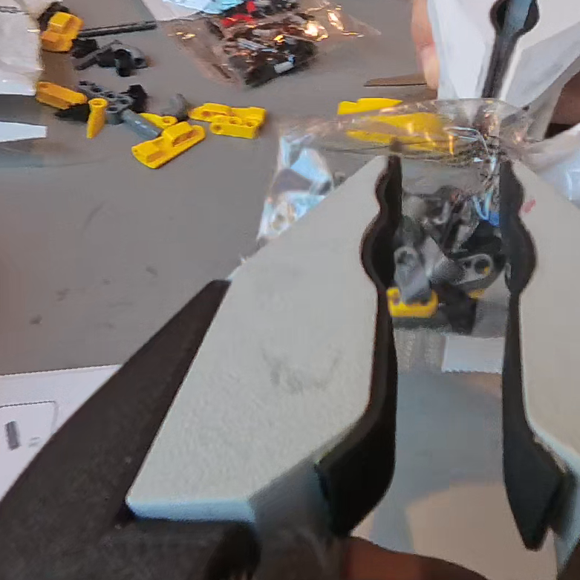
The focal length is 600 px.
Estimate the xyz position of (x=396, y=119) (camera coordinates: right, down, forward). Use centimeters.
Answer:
(2.8, -4.4, 14.5)

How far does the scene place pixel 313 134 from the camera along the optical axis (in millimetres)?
151

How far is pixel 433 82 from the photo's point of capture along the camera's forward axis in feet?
0.703

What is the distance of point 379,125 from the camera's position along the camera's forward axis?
0.146 metres

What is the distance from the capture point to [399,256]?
15.1 cm

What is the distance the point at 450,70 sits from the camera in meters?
0.156

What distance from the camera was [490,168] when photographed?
0.135m

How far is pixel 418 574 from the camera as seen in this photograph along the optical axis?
8.08 inches

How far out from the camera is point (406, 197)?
5.68 inches

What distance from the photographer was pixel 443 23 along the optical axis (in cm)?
16.3
